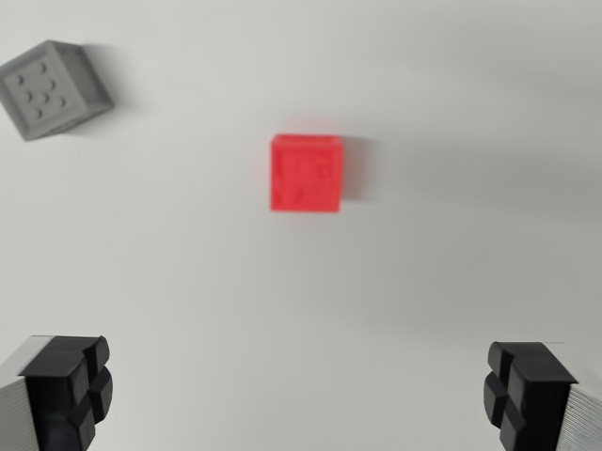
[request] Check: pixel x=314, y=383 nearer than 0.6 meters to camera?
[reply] yes
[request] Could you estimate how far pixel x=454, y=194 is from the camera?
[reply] 0.413 meters
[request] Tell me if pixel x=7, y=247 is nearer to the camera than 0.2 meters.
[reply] no
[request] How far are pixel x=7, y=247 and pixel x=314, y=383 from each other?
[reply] 0.308 meters
